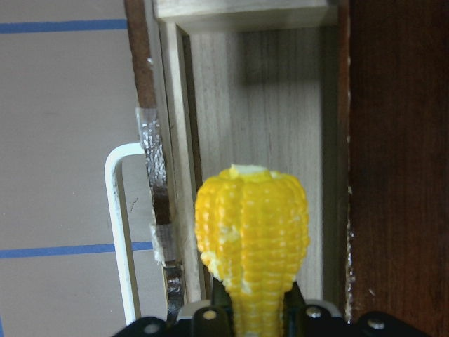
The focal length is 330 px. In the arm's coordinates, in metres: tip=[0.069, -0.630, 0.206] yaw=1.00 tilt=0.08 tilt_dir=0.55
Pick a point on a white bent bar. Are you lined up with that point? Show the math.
White bent bar: at (113, 166)
Where the gripper would land: (225, 193)
Error right in the image ~ -0.080 m
Error up in the image ~ 0.054 m
Image right, in the arm's axes = (cos(yaw), sin(yaw)) = (cos(1.00), sin(1.00)) = (0.540, 0.841)
Image up, in the arm's axes = (-sin(yaw), cos(yaw)) = (-0.841, 0.540)
Move = error right * image right + error up * image up = -0.080 * (0.540, 0.841) + 0.054 * (-0.841, 0.540) = (-0.089, -0.038) m
New position = tip + move = (0.069, -0.630) + (-0.089, -0.038) = (-0.020, -0.668) m
Length of the move = sqrt((-0.089)**2 + (-0.038)**2) = 0.097 m
Lined up (within 0.02 m)? 0.097 >= 0.02, so no
